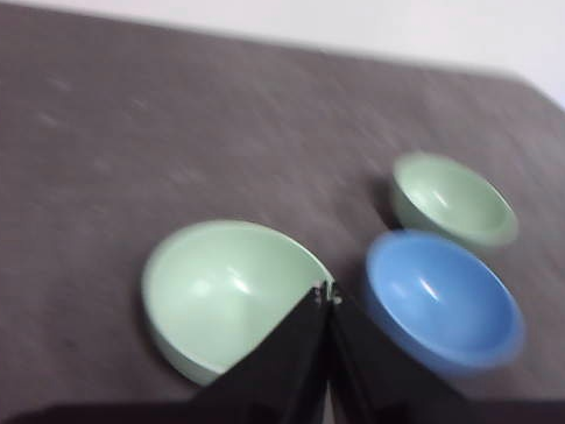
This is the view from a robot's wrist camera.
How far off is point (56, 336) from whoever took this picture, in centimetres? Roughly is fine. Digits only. 37
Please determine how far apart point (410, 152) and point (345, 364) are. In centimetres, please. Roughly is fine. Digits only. 67
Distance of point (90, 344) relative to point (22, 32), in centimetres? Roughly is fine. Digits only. 45
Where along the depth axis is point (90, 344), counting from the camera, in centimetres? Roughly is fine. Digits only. 37
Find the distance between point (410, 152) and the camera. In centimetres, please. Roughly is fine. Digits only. 73
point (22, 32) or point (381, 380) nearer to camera point (381, 380)
